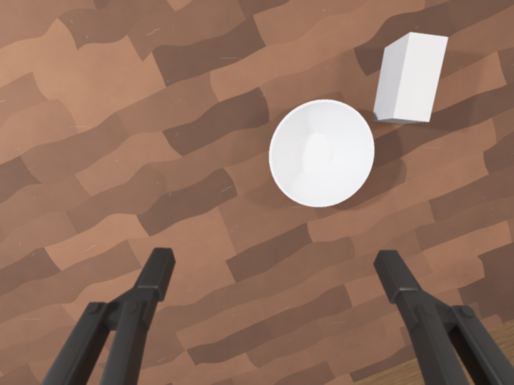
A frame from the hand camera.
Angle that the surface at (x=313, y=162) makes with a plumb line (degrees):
90
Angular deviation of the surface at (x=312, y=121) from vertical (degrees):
50
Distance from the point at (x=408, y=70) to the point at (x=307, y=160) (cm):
12.3
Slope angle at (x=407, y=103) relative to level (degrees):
0
